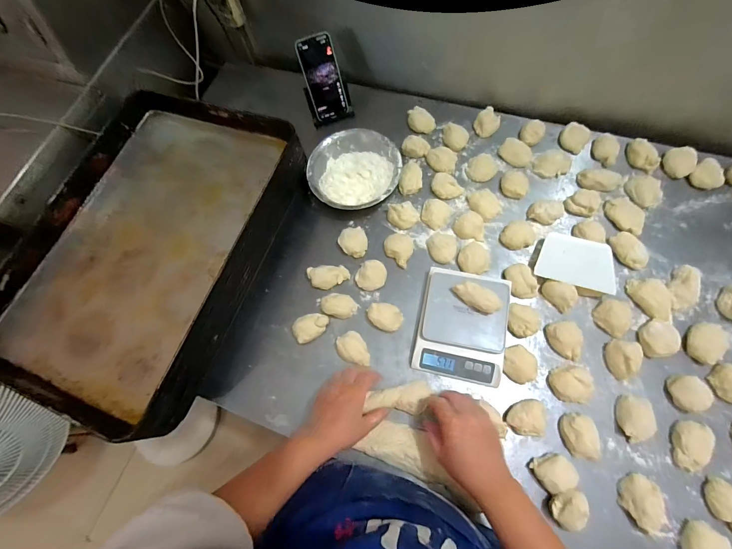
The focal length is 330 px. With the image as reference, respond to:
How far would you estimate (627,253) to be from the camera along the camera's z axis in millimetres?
597

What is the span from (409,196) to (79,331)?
0.682 meters

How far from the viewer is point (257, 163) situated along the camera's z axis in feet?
2.142

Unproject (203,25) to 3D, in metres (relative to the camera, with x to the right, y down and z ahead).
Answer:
(-0.396, -0.609, 0.807)

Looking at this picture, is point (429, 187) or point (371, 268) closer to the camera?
point (371, 268)

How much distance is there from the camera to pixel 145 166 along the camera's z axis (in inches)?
27.90

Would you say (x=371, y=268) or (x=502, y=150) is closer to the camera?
(x=371, y=268)

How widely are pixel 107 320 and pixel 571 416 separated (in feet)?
2.659

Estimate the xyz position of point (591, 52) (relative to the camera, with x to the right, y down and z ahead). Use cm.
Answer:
(44.2, -43.4, 64.6)

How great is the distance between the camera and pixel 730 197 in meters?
0.640

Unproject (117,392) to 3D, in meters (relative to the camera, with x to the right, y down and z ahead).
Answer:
(-0.411, 0.195, 0.547)

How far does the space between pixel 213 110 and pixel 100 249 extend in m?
0.359

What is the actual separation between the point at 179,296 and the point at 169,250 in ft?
0.342

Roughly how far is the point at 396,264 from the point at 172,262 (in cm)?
42.6

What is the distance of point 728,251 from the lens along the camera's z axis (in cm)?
60.1

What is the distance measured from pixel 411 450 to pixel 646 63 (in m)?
0.815

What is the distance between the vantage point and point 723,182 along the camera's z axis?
0.634 meters

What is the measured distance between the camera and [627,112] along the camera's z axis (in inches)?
27.09

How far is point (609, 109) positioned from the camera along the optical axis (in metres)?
0.694

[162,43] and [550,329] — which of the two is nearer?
[550,329]

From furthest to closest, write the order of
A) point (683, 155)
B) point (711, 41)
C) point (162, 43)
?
point (162, 43)
point (683, 155)
point (711, 41)

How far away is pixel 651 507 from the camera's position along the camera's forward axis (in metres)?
0.468

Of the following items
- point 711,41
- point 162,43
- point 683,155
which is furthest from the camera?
point 162,43
